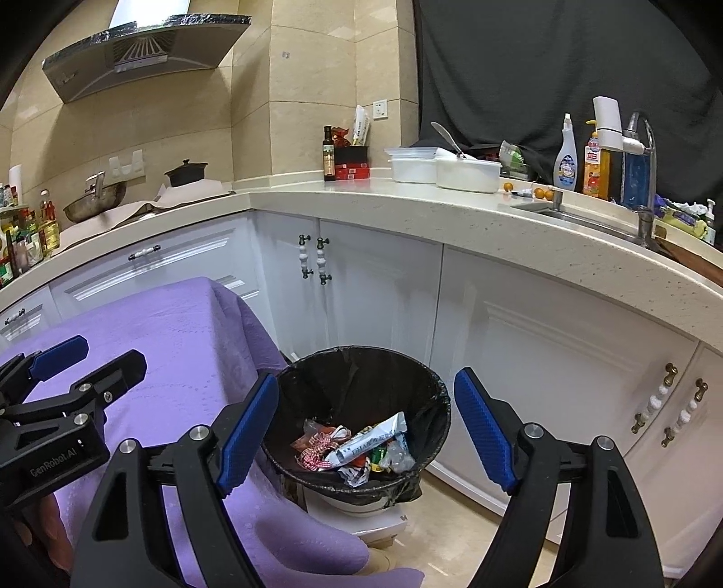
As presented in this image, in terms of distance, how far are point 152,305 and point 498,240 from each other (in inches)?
21.53

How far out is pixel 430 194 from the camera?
1.525ft

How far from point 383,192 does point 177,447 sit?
514 millimetres

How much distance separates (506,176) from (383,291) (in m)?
0.610

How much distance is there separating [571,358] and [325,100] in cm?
125.9

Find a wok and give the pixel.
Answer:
(95, 195)

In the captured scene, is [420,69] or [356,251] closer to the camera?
[356,251]

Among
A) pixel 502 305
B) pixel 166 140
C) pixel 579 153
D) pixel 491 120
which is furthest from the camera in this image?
pixel 166 140

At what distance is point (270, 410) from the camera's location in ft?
0.337

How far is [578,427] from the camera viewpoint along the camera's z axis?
0.308m

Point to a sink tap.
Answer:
[646,149]

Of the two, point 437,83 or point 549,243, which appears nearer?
point 549,243

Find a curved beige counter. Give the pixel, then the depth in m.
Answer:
[407,204], 0.408 m

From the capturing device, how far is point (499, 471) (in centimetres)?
6.6

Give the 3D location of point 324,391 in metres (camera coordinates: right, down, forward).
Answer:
(-0.075, 0.158, 0.483)

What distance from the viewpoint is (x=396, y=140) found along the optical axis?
1011mm

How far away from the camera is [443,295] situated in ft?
1.506

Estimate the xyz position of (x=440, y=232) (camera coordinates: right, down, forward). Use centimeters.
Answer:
(10.9, -10.4, 38.4)

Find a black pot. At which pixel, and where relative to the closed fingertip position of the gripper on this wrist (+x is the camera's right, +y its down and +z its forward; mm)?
[185,172], offset (-729, -570, 729)

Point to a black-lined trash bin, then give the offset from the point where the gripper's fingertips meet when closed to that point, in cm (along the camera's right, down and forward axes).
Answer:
(434, 389), offset (10.2, 9.0, 26.3)

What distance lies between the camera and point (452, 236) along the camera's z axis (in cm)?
37.2

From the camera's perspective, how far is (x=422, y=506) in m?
0.655
